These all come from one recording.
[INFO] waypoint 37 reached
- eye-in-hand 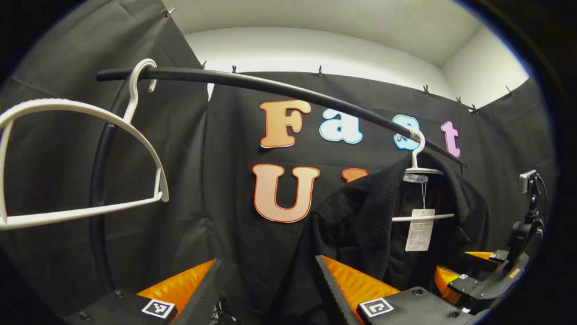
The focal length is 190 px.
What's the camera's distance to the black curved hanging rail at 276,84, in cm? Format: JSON {"answer_cm": 21.7}
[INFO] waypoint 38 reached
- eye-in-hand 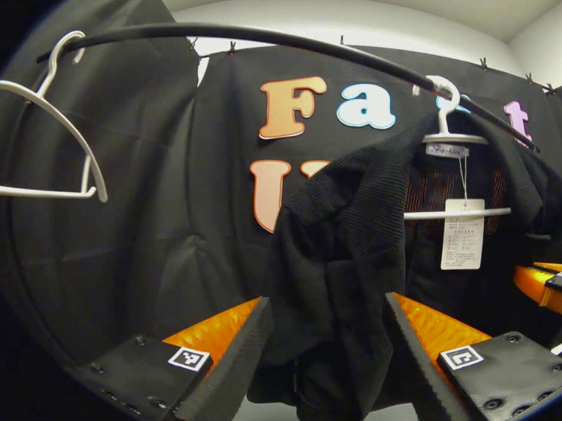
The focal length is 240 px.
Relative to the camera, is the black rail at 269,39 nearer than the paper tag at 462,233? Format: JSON {"answer": true}
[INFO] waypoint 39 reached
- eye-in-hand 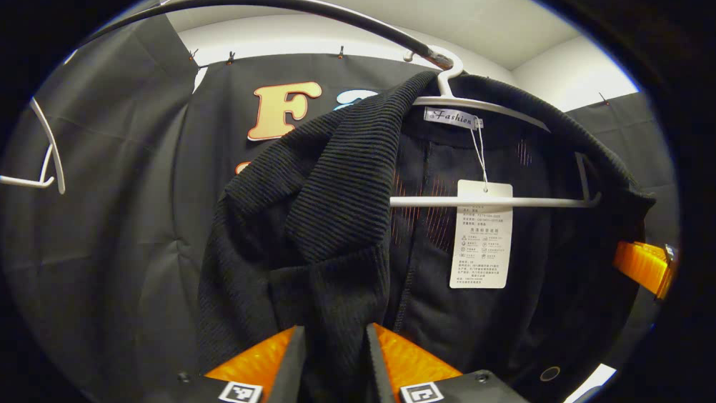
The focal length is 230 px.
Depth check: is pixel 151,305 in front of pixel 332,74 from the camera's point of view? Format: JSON {"answer": true}
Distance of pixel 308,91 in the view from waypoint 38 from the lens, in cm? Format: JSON {"answer_cm": 87.6}
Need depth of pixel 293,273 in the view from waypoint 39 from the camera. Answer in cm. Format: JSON {"answer_cm": 14.6}
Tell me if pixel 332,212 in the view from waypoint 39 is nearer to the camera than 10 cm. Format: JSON {"answer": false}
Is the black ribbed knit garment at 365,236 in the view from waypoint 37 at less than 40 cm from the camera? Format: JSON {"answer": true}
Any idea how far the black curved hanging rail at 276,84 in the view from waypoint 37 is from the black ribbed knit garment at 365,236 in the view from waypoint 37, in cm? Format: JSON {"answer_cm": 29.5}
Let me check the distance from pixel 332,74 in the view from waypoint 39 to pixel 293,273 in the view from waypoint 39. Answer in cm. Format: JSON {"answer_cm": 102.8}
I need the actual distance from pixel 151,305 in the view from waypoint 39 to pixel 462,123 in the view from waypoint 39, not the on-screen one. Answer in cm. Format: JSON {"answer_cm": 94.3}
